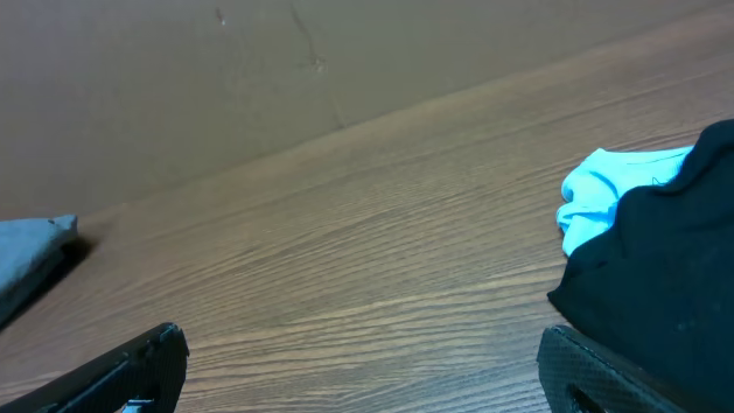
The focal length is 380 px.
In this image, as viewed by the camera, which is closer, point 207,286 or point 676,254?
point 676,254

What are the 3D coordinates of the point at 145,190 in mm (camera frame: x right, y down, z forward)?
(-414, -29, 698)

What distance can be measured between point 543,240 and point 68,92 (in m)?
0.706

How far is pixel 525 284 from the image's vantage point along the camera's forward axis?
0.282m

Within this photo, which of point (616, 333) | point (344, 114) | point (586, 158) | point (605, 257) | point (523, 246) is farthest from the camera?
point (344, 114)

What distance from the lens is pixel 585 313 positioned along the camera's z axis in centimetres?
23.8

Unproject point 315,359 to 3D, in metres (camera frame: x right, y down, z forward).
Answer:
(-0.040, 0.120, 0.294)

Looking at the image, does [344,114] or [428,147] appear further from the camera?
[344,114]

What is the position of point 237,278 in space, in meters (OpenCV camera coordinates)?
(-0.141, 0.078, 0.409)

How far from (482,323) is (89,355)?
402mm

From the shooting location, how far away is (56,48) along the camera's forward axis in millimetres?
546

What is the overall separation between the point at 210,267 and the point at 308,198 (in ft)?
0.473

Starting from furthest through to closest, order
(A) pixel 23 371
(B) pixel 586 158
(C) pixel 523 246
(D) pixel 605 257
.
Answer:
(A) pixel 23 371 > (B) pixel 586 158 > (C) pixel 523 246 > (D) pixel 605 257

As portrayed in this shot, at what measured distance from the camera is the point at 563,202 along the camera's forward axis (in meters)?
0.331

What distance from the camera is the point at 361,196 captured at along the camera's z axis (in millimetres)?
449

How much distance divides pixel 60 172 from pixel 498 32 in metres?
0.779

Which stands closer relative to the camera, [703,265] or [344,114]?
[703,265]

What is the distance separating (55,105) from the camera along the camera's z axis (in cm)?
59.7

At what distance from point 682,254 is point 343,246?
26.9 cm

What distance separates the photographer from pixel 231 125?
24.43 inches

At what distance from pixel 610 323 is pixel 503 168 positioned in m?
0.205

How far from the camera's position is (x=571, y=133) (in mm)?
403

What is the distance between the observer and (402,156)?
49.0 centimetres
